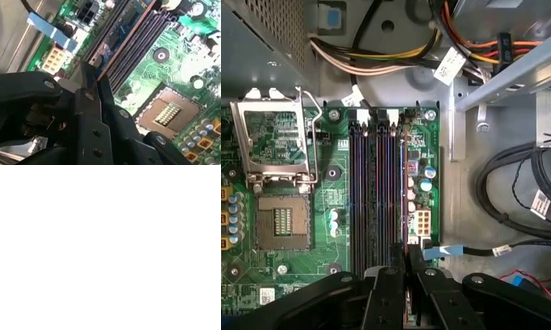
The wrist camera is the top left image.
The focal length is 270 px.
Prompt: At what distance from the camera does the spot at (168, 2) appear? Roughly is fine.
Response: 167 millimeters

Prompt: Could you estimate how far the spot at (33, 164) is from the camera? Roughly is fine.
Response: 74 millimeters

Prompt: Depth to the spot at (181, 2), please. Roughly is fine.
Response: 168 millimeters

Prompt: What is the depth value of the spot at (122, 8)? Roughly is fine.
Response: 177 millimeters

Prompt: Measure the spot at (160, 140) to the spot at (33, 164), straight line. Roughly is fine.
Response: 62 millimeters

